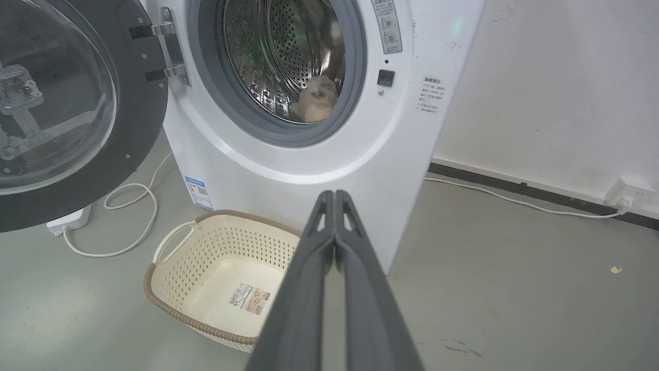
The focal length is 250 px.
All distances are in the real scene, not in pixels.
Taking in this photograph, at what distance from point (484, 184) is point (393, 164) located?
713 mm

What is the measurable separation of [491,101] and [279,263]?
2.670ft

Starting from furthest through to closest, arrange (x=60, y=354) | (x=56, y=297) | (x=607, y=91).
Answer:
(x=607, y=91) > (x=56, y=297) > (x=60, y=354)

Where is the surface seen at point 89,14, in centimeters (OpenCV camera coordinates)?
(-35.7, -25.3, 35.2)

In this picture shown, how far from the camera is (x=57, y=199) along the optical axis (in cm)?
40.7

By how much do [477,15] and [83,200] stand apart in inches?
26.69

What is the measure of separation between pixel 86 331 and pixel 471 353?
83.5 centimetres

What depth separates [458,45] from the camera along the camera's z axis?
300mm

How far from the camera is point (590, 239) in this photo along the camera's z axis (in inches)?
30.27

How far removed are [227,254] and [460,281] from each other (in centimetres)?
61.3

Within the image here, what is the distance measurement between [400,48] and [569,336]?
736mm

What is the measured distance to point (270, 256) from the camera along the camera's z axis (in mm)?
636

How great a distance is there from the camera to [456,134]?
0.897 m

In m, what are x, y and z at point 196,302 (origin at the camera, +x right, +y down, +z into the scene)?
(-0.302, 0.274, 0.572)

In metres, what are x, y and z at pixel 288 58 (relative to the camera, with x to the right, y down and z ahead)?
(-0.129, -0.405, 0.808)

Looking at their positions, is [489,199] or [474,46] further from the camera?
[489,199]

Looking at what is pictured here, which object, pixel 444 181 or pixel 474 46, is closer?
pixel 474 46

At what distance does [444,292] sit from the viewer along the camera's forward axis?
2.058 ft

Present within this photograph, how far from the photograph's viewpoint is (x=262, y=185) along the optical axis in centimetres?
59.8

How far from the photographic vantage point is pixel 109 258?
65.7cm

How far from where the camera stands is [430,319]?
0.577 meters

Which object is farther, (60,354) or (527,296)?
(527,296)

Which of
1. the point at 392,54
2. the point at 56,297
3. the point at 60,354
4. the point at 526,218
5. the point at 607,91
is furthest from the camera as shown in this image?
the point at 526,218
